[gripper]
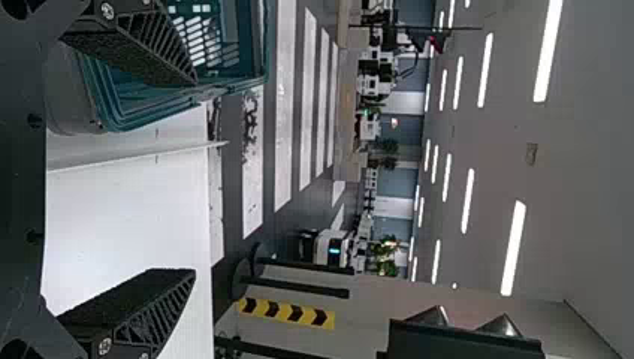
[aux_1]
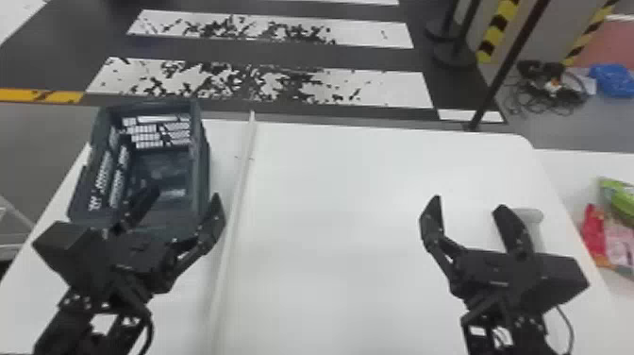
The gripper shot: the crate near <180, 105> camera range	28 cm.
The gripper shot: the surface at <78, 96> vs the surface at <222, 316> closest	The surface at <78, 96>.
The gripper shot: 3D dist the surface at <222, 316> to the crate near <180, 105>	242 cm.
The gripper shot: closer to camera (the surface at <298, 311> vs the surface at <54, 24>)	The surface at <54, 24>.
